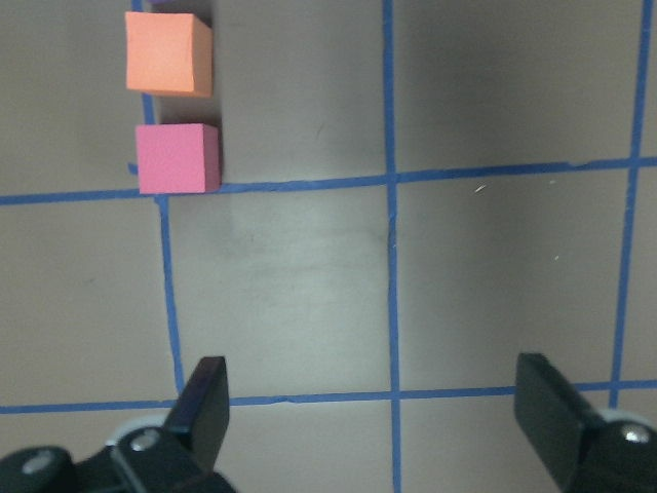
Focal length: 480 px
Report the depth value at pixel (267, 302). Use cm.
51.2

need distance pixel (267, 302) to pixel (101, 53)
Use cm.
29.4

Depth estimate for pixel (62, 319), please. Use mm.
522

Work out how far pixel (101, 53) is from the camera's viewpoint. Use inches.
18.2

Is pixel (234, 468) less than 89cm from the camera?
Yes.

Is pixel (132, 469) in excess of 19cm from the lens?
No.

